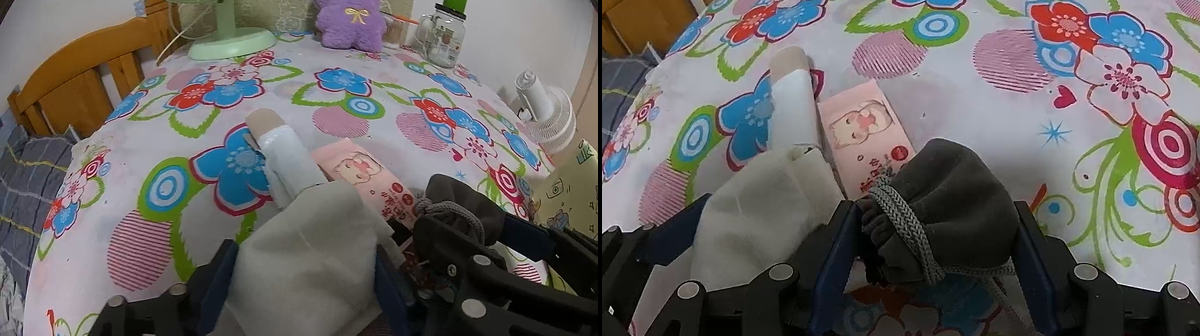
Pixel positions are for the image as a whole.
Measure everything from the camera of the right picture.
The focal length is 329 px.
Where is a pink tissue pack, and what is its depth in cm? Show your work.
Location: (867, 134)
Edge pixels: (831, 152), (900, 123)
Size in the image = sqrt((900 - 831)**2 + (152 - 123)**2) = 75 px
True size ~ 4.0 cm
Distance from the camera = focal length * true size / size in the image = 329 * 4.0 / 75 = 17.5 cm
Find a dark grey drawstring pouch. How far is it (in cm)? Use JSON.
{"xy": [946, 214], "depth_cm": 10.8}
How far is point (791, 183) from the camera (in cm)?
13.1
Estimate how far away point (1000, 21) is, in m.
0.235
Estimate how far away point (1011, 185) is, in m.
0.154
